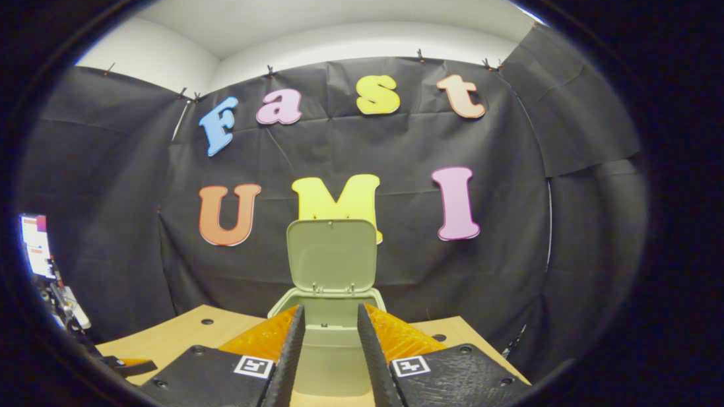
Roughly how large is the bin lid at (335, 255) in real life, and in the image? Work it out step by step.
Real span ≈ 19.7 cm
Edge pixels: (288, 255), (375, 255)
Apparent span = 375 - 288 = 87 px
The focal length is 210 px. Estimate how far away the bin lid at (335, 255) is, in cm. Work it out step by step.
Depth = focal length · real span / apparent span = 210 · 19.7 / 87 = 47.6 cm
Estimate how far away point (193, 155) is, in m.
0.898
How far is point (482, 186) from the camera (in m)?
0.644
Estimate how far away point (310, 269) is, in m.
0.468
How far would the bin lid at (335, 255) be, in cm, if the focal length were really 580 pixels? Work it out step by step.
Depth = focal length · real span / apparent span = 580 · 19.7 / 87 = 131.3 cm
